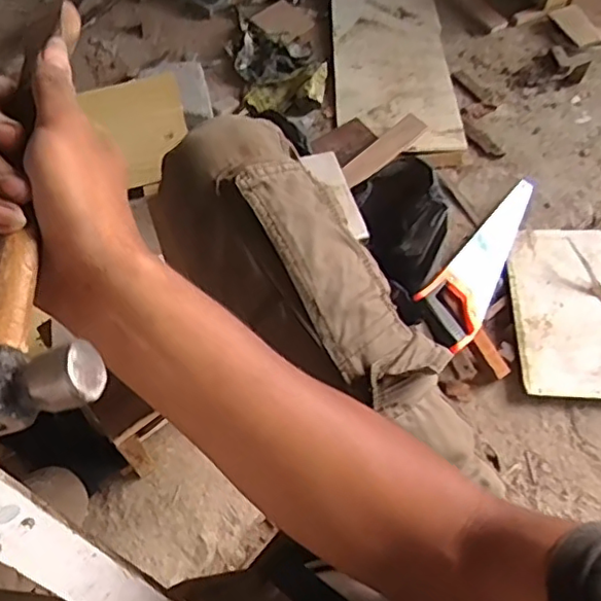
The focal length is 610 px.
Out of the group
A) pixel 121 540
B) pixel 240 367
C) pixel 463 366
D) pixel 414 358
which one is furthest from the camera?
pixel 463 366

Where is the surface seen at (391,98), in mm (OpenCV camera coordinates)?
(201, -455, 1394)

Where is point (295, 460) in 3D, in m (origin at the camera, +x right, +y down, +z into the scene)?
(-0.003, 0.080, 0.309)

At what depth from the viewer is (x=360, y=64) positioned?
1.509 metres

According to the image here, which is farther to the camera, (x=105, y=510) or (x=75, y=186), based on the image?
(x=105, y=510)

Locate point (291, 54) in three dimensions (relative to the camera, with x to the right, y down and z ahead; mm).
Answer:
(-24, -600, 1482)

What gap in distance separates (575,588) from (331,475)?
0.372 ft

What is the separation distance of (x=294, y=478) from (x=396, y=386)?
0.159 m

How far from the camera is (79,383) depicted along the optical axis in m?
0.211

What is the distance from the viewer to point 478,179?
1303mm

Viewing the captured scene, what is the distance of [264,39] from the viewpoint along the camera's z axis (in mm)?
1505

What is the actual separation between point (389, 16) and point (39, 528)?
155.2 cm

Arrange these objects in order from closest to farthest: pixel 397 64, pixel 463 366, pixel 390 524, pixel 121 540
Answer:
1. pixel 390 524
2. pixel 121 540
3. pixel 463 366
4. pixel 397 64

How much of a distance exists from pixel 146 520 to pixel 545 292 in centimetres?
82.0

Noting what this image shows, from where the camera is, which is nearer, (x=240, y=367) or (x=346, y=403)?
(x=240, y=367)

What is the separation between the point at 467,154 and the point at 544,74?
0.331 m

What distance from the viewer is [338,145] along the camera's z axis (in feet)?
4.466

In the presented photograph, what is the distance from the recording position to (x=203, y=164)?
1.565 ft

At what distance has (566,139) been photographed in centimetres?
135.9

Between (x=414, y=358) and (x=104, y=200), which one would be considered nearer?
(x=104, y=200)

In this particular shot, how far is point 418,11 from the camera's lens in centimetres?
157.0

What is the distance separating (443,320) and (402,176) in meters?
0.266

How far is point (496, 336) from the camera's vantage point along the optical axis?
116.8 cm
